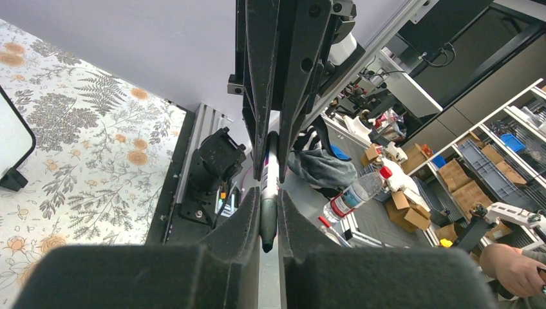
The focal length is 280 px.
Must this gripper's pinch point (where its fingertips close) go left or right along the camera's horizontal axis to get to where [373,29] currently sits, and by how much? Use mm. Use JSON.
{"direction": "right", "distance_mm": 261}

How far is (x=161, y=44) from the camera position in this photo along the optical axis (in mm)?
715

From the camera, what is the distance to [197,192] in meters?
0.579

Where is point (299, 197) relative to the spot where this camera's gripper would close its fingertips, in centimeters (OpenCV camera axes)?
(7.5, 9.8, 66.4)

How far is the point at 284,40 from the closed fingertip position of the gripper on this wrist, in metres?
0.100

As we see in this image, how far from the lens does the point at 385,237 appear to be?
8.972ft

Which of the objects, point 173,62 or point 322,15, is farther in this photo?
point 173,62

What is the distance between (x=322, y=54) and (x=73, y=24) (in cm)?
72.8

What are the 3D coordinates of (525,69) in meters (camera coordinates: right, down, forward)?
(3.467, -1.221, 3.788)

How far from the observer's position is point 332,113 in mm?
1439

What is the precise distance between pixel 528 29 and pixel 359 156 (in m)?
2.940

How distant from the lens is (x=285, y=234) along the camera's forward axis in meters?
0.088

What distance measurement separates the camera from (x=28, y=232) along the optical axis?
0.372 metres

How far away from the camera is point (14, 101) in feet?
1.584

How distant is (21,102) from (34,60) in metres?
0.134

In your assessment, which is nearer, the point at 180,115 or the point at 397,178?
the point at 180,115

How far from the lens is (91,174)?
1.571 feet

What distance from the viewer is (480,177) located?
3.412 metres

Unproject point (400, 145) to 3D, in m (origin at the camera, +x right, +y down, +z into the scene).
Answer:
(2.138, -0.197, 4.661)

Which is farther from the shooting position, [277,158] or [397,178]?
[397,178]

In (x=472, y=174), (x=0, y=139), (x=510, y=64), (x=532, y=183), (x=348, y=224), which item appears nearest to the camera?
(x=0, y=139)

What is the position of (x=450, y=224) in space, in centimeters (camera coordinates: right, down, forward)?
(219.9, 84.3, 342.5)

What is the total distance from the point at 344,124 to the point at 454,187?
2973 millimetres

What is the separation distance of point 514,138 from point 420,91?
3.541 m

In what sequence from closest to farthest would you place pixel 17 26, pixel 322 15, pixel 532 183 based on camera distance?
pixel 322 15 < pixel 17 26 < pixel 532 183

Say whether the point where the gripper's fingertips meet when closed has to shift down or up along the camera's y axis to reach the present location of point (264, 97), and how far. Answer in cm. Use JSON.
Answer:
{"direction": "up", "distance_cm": 5.8}

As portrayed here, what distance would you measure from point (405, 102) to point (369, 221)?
6.410ft
